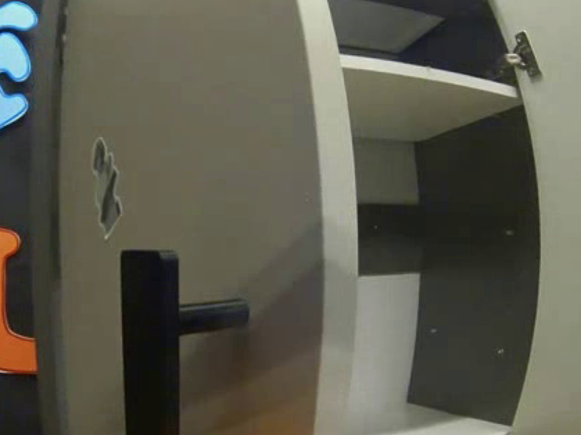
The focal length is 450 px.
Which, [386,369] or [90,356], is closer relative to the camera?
[90,356]

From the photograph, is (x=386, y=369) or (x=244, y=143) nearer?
(x=244, y=143)

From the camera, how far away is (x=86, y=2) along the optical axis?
26.5 cm

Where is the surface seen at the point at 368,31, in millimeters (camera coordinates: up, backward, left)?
(300, -588, -129)

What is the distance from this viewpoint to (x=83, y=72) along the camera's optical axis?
25.9 cm

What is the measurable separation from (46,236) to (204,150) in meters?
0.173

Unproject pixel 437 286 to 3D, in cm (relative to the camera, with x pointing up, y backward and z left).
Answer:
(-10.7, -62.9, -22.2)

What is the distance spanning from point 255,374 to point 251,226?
0.056 metres

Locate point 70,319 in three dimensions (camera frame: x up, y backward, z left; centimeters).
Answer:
(-7.7, -26.0, 14.4)

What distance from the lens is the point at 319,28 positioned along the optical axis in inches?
5.25

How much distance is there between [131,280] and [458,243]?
0.548 meters

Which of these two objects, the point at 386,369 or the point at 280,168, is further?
the point at 386,369

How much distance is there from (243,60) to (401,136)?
52.4cm

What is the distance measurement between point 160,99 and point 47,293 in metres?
0.178

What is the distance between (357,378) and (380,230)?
25.3 cm

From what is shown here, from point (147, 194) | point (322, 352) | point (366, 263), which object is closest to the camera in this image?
point (322, 352)

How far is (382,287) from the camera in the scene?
0.658 m

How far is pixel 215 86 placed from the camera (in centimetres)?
16.1

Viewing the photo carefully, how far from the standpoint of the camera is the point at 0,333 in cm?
59.9

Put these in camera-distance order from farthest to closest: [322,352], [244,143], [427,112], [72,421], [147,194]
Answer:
[427,112] → [72,421] → [147,194] → [244,143] → [322,352]

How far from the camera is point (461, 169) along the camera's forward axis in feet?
1.899

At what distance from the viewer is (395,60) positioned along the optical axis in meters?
0.674

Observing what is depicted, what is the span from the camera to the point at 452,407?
546 mm
